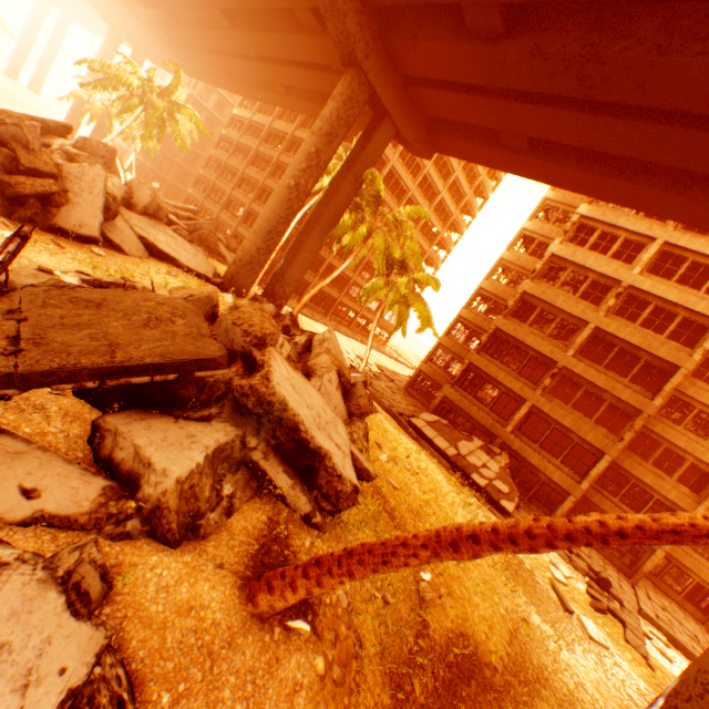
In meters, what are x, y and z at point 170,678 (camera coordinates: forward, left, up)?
(3.57, 1.86, -3.27)

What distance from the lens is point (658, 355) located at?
64.3ft

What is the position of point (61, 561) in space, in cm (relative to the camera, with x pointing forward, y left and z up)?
(333, 275, -194)

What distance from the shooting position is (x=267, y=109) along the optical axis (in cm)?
4788

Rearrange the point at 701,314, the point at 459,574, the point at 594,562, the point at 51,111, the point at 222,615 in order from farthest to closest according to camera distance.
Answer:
1. the point at 51,111
2. the point at 594,562
3. the point at 701,314
4. the point at 459,574
5. the point at 222,615

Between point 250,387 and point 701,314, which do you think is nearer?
point 250,387

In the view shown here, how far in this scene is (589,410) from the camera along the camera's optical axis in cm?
3319

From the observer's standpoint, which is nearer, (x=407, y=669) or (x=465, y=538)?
(x=465, y=538)

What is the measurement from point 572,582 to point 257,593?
17615 mm

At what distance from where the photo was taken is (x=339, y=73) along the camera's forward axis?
23.0m

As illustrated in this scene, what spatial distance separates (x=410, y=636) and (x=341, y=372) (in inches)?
290

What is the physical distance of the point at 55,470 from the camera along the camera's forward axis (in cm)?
441

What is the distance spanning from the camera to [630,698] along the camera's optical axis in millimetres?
11555

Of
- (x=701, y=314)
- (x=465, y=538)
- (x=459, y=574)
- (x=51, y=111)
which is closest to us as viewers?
(x=465, y=538)

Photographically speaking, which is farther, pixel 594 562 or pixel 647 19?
pixel 594 562

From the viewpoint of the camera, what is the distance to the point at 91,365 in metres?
4.57

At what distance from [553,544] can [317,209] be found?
21355 millimetres

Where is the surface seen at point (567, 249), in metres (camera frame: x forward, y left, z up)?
(23.38, -14.06, 6.90)

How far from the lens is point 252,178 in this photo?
41.5m

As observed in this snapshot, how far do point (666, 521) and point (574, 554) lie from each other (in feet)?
68.8

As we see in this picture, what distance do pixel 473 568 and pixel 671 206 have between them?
17.1 meters

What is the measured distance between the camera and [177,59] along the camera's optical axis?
4444 cm

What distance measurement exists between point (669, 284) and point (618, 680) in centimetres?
1942
